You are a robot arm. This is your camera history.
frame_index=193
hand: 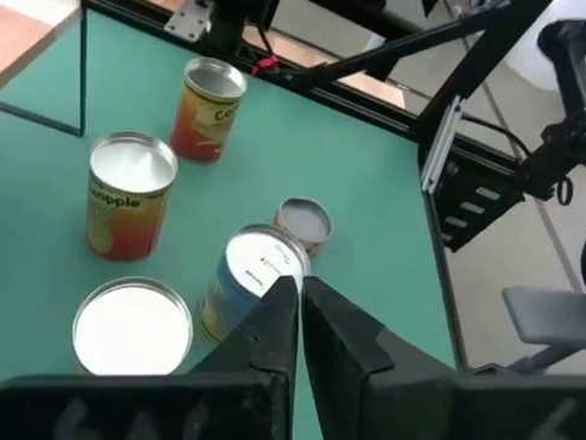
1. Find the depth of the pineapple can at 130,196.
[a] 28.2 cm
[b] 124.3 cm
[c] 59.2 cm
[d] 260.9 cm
a
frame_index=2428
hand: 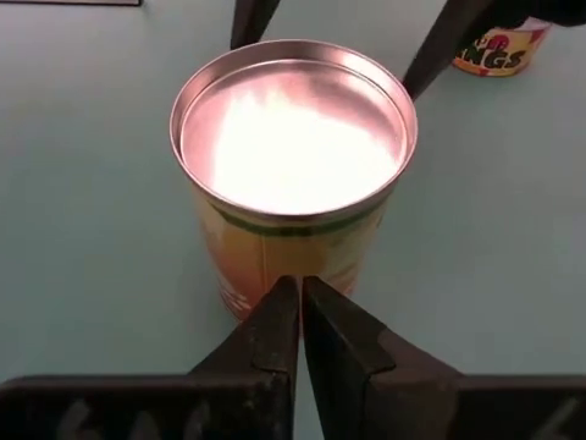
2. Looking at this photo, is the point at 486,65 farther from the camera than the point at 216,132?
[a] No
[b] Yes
b
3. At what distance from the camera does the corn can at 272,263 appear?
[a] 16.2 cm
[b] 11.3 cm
b
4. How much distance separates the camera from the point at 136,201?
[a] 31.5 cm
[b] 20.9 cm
b
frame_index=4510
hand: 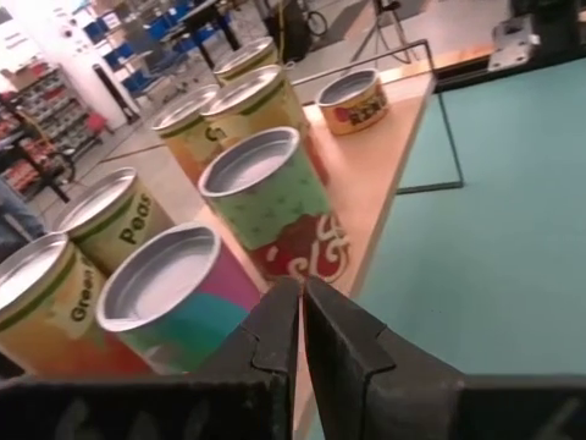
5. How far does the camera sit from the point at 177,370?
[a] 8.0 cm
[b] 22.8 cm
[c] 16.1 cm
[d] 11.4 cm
c
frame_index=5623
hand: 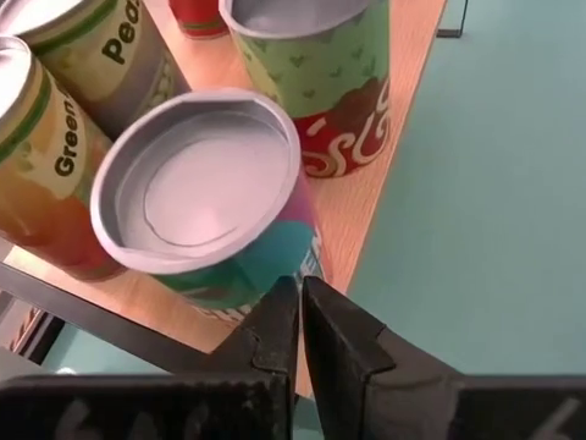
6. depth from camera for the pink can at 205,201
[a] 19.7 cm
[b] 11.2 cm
b
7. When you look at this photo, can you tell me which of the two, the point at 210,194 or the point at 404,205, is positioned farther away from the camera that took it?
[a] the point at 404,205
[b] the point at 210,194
a
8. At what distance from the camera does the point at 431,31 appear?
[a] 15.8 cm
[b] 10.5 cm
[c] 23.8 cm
c
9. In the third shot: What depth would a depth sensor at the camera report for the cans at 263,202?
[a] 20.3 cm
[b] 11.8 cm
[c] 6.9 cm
a
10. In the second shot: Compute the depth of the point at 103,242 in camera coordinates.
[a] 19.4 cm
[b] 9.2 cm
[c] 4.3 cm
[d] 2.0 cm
a
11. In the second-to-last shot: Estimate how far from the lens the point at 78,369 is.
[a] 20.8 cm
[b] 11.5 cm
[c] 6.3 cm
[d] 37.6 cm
a
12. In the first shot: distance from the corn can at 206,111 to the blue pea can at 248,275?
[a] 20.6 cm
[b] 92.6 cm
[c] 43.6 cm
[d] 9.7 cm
a
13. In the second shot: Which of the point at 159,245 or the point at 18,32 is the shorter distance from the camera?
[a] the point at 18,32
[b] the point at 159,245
b
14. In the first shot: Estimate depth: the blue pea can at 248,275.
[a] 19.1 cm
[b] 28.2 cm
b
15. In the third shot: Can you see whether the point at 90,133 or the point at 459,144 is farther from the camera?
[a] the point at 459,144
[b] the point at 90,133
b
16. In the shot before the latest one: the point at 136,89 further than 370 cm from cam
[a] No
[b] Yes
b
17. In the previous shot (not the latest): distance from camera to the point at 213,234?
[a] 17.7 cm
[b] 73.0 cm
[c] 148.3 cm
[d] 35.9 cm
a
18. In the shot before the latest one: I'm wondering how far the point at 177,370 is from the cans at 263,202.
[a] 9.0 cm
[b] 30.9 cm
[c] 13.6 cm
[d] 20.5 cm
a
